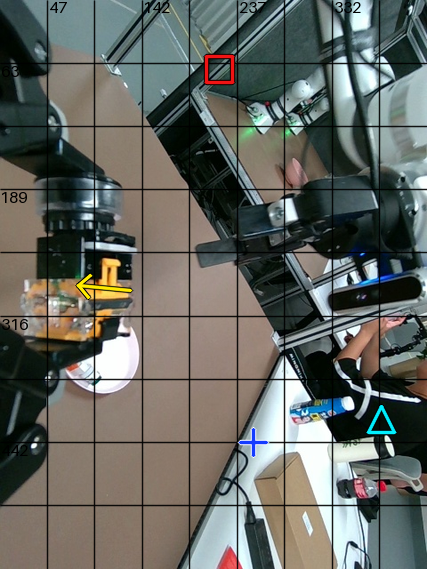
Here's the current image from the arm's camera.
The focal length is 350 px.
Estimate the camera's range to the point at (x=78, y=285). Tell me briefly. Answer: 0.4 feet.
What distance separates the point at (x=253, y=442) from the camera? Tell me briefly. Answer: Around 3.1 feet.
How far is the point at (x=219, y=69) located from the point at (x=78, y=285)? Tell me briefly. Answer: Around 6.1 feet.
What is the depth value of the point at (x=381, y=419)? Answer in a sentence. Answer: The point at (x=381, y=419) sits about 4.8 feet away.
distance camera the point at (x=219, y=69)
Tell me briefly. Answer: Somewhere near 5.4 feet.
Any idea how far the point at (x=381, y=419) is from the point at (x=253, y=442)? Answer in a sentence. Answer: The distance is about 2.6 feet.
